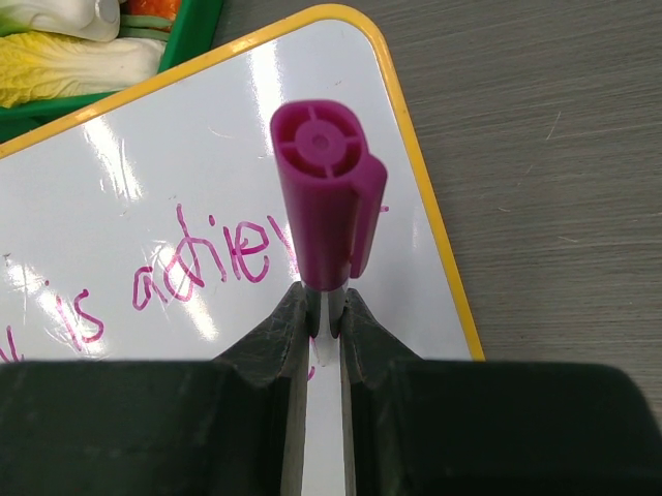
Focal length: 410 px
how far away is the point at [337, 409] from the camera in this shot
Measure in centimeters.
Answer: Approx. 19.9 cm
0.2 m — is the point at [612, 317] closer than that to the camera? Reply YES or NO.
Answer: NO
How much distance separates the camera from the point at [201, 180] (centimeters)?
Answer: Approx. 18.4 cm
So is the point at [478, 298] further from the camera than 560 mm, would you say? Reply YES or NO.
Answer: NO
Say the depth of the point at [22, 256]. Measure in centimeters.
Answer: Approx. 20.3 cm
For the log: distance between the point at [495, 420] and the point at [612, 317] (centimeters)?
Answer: Approx. 27.8 cm
